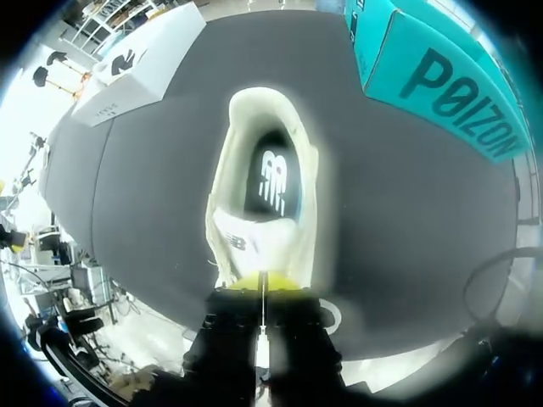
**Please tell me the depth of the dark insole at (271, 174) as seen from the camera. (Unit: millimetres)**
152 mm

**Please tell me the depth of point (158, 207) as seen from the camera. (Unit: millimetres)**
243 mm

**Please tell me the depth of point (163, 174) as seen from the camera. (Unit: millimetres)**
245 mm

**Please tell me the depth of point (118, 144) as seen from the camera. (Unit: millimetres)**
280 mm

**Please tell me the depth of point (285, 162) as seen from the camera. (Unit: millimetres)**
146 mm

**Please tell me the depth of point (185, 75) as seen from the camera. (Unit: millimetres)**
255 mm

